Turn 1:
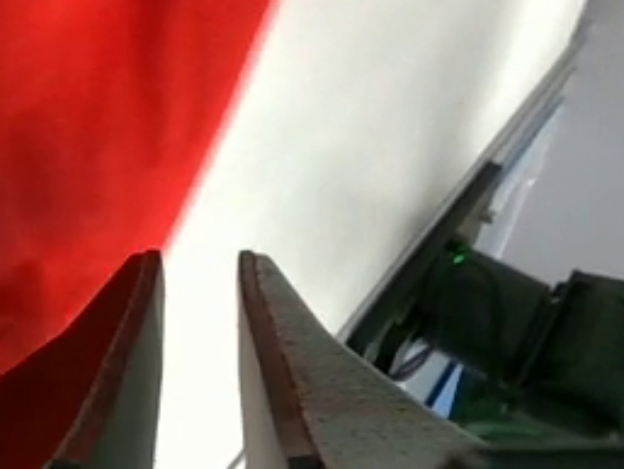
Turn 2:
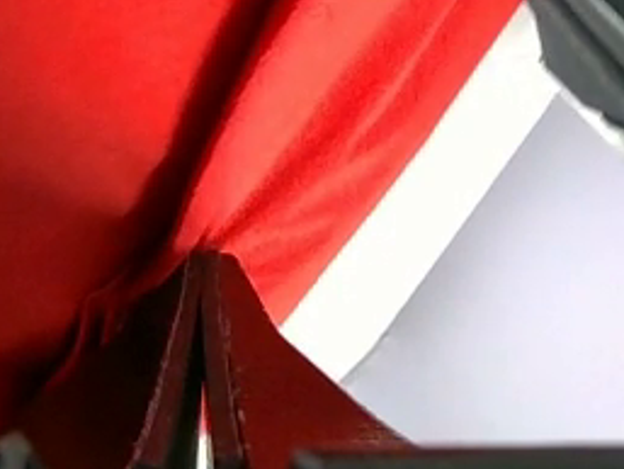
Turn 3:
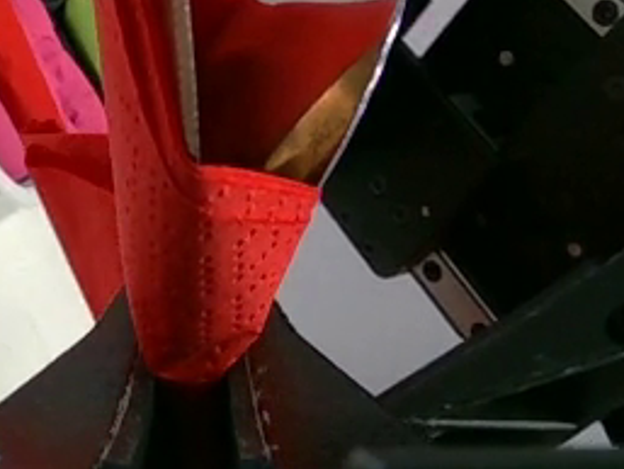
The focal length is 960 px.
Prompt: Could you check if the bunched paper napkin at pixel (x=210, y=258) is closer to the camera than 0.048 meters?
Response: No.

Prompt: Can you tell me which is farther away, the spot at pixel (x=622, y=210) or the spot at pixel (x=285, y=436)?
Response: spot at pixel (x=622, y=210)

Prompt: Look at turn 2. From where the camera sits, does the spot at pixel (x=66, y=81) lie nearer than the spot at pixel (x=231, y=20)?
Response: Yes.

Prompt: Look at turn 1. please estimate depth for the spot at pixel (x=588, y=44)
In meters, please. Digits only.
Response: 0.77

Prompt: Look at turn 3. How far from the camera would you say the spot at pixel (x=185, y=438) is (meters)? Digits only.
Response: 0.10

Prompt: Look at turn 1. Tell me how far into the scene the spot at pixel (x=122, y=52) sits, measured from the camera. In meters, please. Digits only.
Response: 0.16

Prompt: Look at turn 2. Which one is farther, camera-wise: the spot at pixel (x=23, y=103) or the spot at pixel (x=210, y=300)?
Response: spot at pixel (x=210, y=300)

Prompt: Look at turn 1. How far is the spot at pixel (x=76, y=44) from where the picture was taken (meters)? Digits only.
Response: 0.14

